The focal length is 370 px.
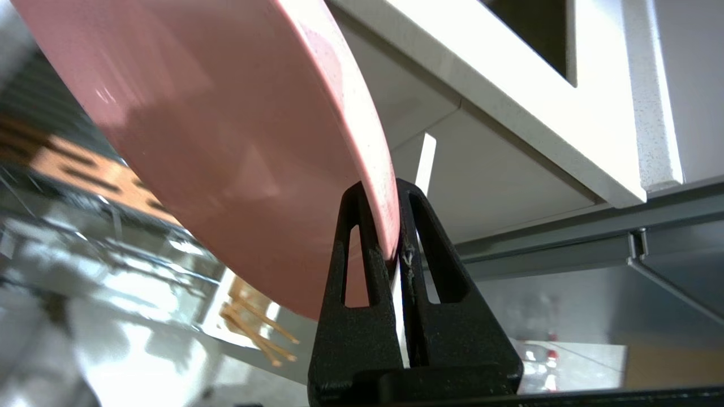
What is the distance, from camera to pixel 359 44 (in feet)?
1.42

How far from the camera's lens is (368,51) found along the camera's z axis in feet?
1.44

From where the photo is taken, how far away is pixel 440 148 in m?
0.57

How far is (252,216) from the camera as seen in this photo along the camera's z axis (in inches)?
7.83

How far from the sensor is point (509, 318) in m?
1.04
